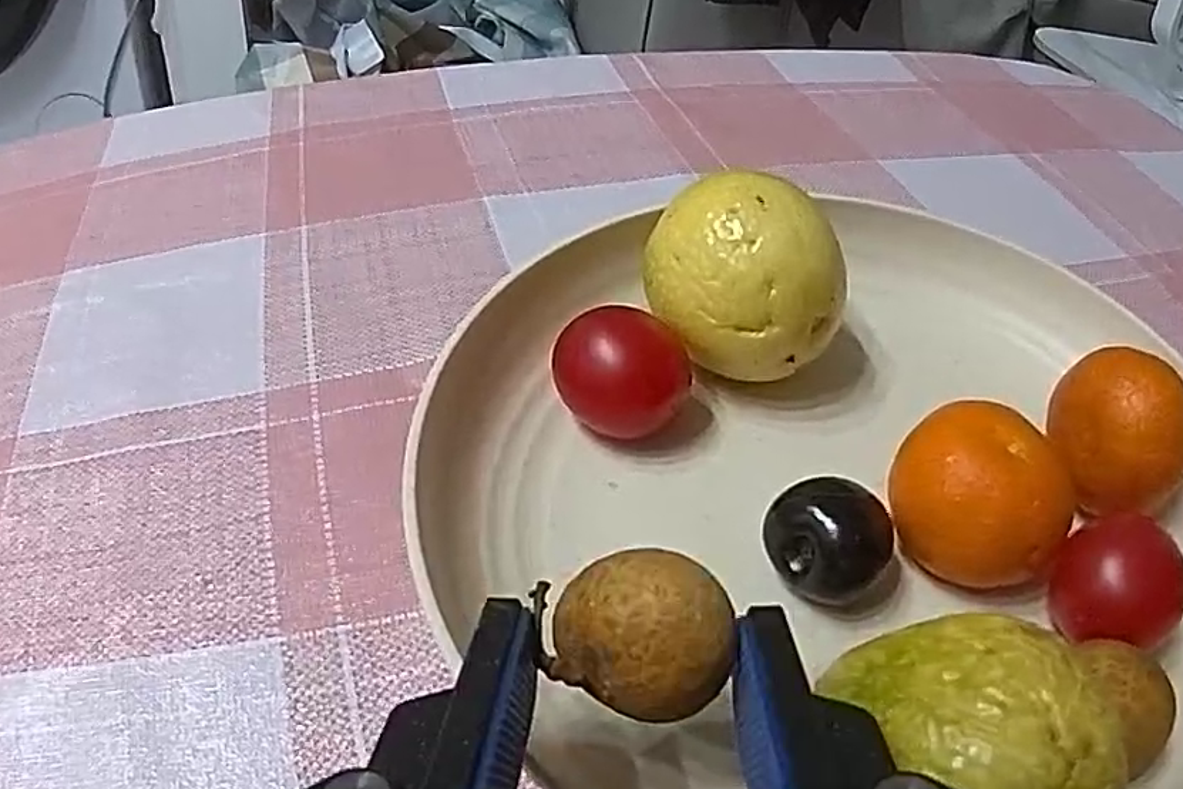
[request] If the photo were cut vertically halfway between the wrinkled green-yellow fruit located at column 973, row 728 and the pale yellow fruit located at column 745, row 272, would the pale yellow fruit located at column 745, row 272 be on the right or left piece?
[1] left [2] right
[reply] 1
[request] In a left-to-right scan of the image, is the dark round fruit located at column 826, row 540 met after or before the midpoint?
[1] before [2] after
[reply] 2
[request] If the image is turned a quarter turn counterclockwise, does the wrinkled green-yellow fruit located at column 973, row 728 end up lower or higher than the pale yellow fruit located at column 745, row 272?
[1] lower [2] higher
[reply] 2
[request] Seen from the camera, which direction should I sweep my arm to get from the brown longan located at column 645, row 635 over to the dark round fruit located at column 826, row 540: left or right?
[1] left [2] right
[reply] 2
